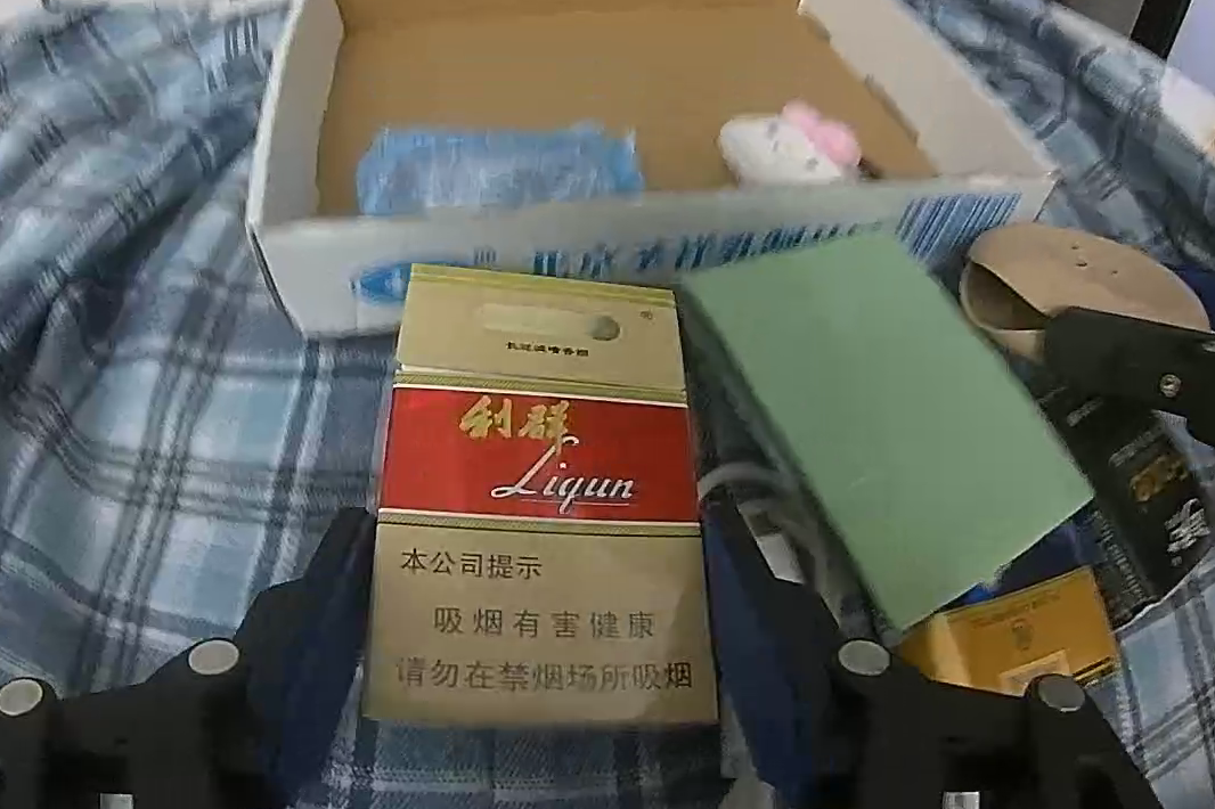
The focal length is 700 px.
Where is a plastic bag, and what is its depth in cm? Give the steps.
Location: (408, 169)
Edge pixels: (356, 173), (637, 160)
Size in pixels = sqrt((637 - 356)^2 + (173 - 160)^2) = 281 px
True size: about 7.9 cm
Distance = focal length * true size / size in pixels = 700 * 7.9 / 281 = 19.7 cm
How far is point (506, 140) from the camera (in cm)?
18.6
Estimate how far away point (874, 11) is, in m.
0.257
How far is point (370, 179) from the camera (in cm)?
18.4
